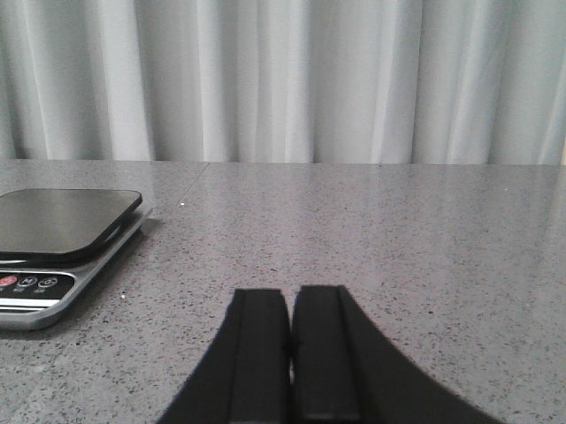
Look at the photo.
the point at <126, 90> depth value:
27.5 inches
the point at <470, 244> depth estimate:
17.0 inches
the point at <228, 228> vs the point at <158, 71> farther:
the point at <158, 71>
